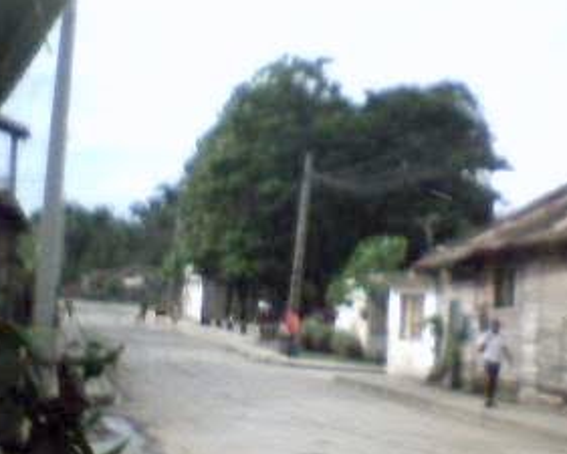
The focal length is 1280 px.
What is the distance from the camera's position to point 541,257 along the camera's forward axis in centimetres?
2478

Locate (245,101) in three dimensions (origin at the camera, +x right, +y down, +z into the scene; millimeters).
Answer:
(-1536, -5072, 51902)

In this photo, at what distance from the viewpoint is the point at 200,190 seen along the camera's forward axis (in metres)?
53.6

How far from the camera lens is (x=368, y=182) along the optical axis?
5074 centimetres

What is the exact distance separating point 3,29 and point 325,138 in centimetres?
4714

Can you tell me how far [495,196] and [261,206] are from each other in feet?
32.4

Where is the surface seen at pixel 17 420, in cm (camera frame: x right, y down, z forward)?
(-81, 59, 401)

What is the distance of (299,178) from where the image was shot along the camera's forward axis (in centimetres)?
5059

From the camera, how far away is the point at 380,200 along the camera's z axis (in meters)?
51.7

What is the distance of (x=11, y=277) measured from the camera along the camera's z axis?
10775mm

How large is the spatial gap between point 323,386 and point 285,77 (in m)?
25.4

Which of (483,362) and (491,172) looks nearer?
(483,362)

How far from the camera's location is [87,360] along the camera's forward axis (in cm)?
429

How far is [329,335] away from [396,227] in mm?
7470

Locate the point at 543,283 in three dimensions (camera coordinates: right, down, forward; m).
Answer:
(5.06, 1.10, 24.55)

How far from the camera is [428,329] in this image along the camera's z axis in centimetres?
3199

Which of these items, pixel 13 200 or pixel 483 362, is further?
pixel 483 362

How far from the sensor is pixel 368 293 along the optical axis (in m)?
44.0

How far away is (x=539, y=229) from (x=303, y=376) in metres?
9.04

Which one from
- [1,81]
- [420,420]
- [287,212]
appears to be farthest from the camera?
[287,212]

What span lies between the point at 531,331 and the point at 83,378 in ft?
70.3

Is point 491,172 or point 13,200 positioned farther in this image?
point 491,172

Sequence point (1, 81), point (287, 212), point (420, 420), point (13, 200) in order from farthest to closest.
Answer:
point (287, 212)
point (420, 420)
point (13, 200)
point (1, 81)
